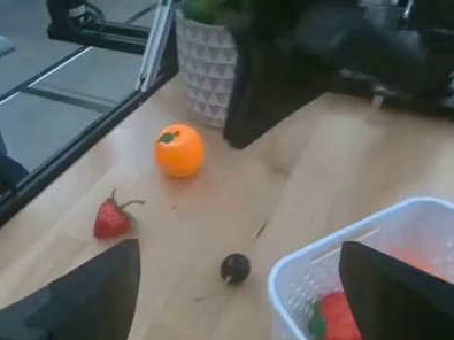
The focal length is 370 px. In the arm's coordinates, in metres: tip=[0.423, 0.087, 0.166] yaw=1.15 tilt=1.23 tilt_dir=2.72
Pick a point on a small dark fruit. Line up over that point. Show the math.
Small dark fruit: at (235, 264)
Where the gripper would land: below the picture
Gap right in the picture ≈ 0.012 m
Gap up in the picture ≈ 0.126 m
Picture right, in the arm's axes = (cos(yaw), sin(yaw)) = (cos(1.15), sin(1.15)) = (0.408, 0.913)
Picture up, in the arm's axes = (-sin(yaw), cos(yaw)) = (-0.913, 0.408)
Move = gap right · picture right + gap up · picture up = 0.012 · (0.408, 0.913) + 0.126 · (-0.913, 0.408) = (-0.110, 0.062) m
Target = tip + move = (0.423, 0.087) + (-0.110, 0.062) = (0.313, 0.149) m
Distance to move = √((-0.110)² + 0.062²) = 0.126 m
Lined up already (within 0.02 m)? 0.126 ≥ 0.02, so no
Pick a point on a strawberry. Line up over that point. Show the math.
Strawberry: at (112, 224)
Where the gripper would land: below the picture
Gap right in the picture ≈ -0.095 m
Gap up in the picture ≈ 0.170 m
Picture right, in the arm's axes = (cos(yaw), sin(yaw)) = (cos(1.15), sin(1.15)) = (0.408, 0.913)
Picture up, in the arm's axes = (-sin(yaw), cos(yaw)) = (-0.913, 0.408)
Move = gap right · picture right + gap up · picture up = -0.095 · (0.408, 0.913) + 0.170 · (-0.913, 0.408) = (-0.194, -0.017) m
Target = tip + move = (0.423, 0.087) + (-0.194, -0.017) = (0.229, 0.070) m
Distance to move = √((-0.194)² + (-0.017)²) = 0.195 m
Lined up already (within 0.02 m)? 0.195 ≥ 0.02, so no
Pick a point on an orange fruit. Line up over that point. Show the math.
Orange fruit: at (178, 145)
Where the gripper would land: below the picture
Gap right in the picture ≈ -0.039 m
Gap up in the picture ≈ 0.255 m
Picture right, in the arm's axes = (cos(yaw), sin(yaw)) = (cos(1.15), sin(1.15)) = (0.408, 0.913)
Picture up, in the arm's axes = (-sin(yaw), cos(yaw)) = (-0.913, 0.408)
Move = gap right · picture right + gap up · picture up = -0.039 · (0.408, 0.913) + 0.255 · (-0.913, 0.408) = (-0.249, 0.068) m
Target = tip + move = (0.423, 0.087) + (-0.249, 0.068) = (0.174, 0.155) m
Distance to move = √((-0.249)² + 0.068²) = 0.258 m
Lined up already (within 0.02 m)? 0.258 ≥ 0.02, so no
